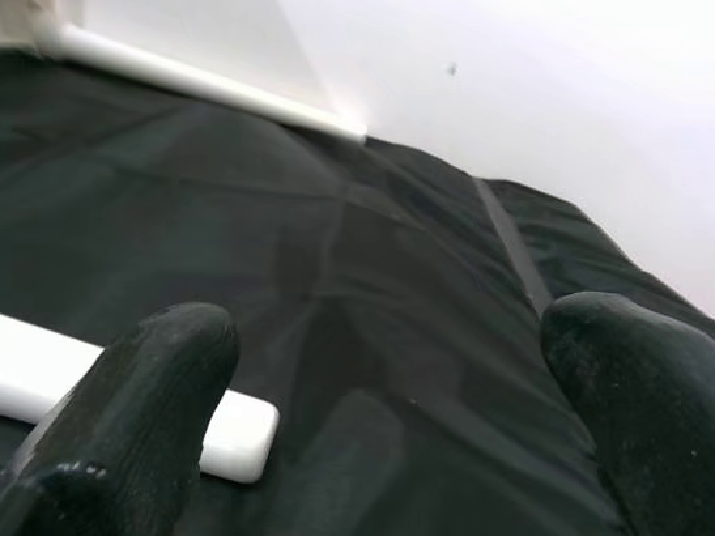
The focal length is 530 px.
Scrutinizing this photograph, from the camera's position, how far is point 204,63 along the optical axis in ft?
2.040

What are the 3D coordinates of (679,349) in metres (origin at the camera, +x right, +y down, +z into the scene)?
(0.043, 0.011, 0.071)

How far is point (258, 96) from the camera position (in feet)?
1.848

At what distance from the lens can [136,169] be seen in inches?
14.25

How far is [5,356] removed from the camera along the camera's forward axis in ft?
0.541

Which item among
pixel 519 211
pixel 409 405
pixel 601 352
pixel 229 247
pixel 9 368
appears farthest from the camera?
pixel 519 211

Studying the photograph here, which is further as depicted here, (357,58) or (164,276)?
(357,58)

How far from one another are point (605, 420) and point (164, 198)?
0.309m

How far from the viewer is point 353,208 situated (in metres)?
0.419

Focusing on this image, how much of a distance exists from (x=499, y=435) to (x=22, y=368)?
0.177 meters

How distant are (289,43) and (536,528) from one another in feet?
1.870

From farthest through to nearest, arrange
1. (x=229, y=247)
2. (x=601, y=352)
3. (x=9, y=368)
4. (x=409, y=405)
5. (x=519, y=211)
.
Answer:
(x=519, y=211)
(x=229, y=247)
(x=409, y=405)
(x=9, y=368)
(x=601, y=352)

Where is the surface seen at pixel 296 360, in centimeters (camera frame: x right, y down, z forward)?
(-2.6, 3.9, 22.3)

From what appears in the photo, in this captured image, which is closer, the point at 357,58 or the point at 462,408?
the point at 462,408

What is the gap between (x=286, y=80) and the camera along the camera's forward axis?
623mm

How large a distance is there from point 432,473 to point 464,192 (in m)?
0.418

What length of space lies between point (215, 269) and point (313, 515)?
5.88 inches

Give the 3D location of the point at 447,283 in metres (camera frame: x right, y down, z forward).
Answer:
(0.058, 0.010, 0.348)

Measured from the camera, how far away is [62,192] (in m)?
0.302

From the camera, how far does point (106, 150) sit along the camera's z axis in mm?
376

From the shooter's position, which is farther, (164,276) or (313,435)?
(164,276)

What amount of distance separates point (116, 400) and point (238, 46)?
62.6 centimetres

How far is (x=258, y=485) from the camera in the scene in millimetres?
161
